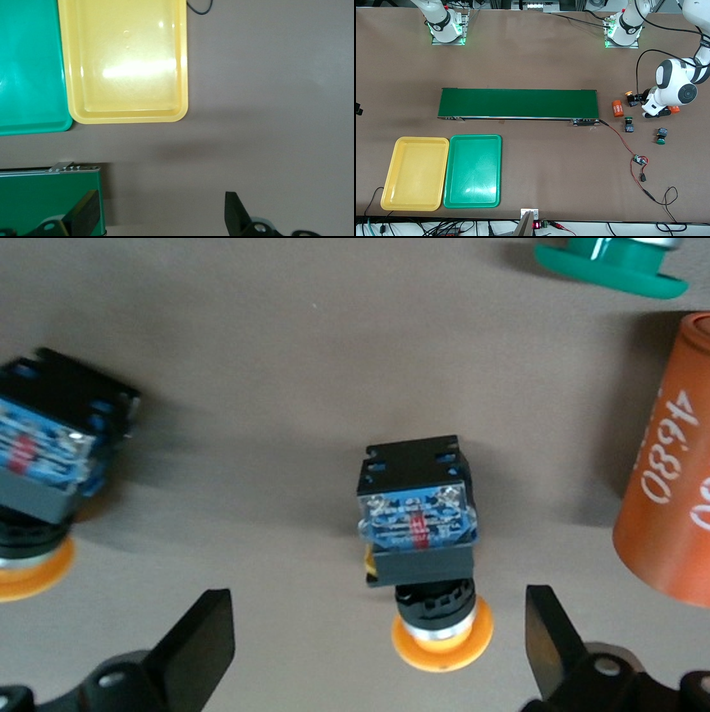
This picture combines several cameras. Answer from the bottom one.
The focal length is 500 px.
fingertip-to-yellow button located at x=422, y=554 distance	0.024m
